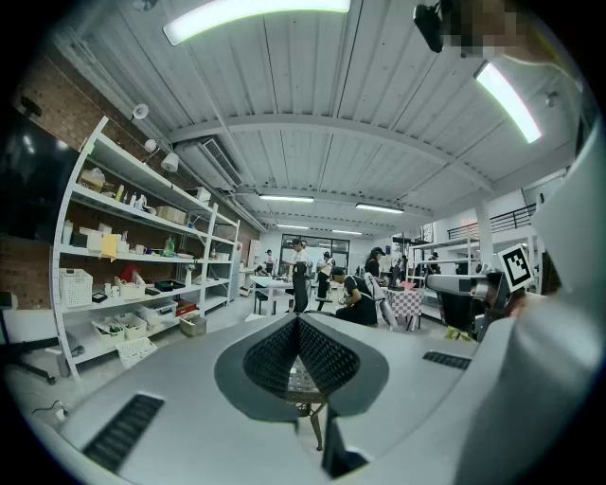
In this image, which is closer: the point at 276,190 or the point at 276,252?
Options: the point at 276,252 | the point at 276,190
the point at 276,190
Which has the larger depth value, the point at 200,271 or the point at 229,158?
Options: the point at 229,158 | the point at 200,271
the point at 200,271
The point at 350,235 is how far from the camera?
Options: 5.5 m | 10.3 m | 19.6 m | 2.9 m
5.5 m
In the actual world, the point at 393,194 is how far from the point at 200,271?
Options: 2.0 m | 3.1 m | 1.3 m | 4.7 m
4.7 m
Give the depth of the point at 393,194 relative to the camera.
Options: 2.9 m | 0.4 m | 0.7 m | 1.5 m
2.9 m
